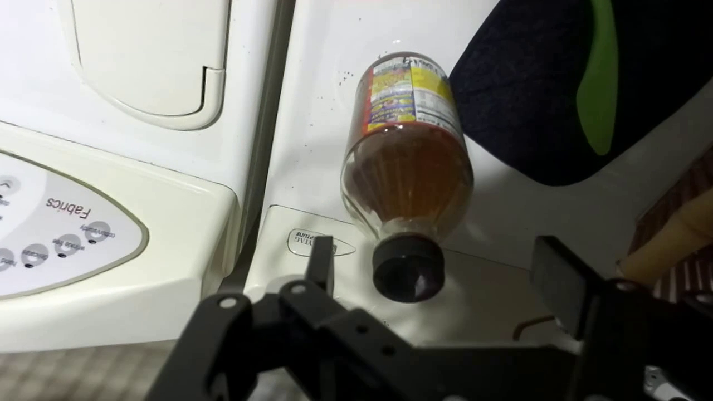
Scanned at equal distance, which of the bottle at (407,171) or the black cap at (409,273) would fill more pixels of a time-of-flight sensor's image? the bottle
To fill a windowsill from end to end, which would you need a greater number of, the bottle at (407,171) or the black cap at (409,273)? the black cap
